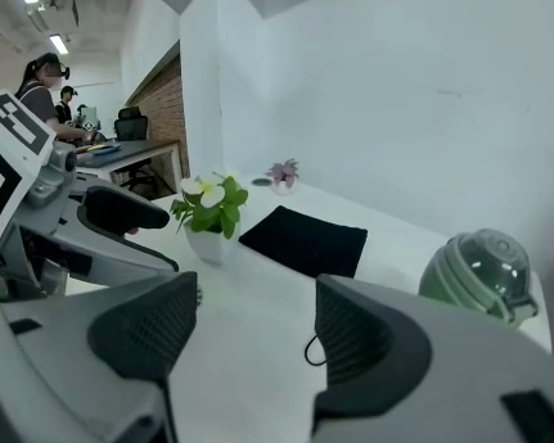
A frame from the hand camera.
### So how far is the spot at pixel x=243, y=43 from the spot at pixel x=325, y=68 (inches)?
12.1 inches

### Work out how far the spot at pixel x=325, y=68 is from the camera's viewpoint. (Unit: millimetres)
431 millimetres

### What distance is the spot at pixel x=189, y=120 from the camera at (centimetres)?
76.2 centimetres

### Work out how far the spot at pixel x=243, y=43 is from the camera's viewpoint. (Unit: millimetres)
473 millimetres

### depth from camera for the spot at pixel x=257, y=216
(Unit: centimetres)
43.0 centimetres

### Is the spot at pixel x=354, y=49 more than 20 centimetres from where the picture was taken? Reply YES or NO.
YES

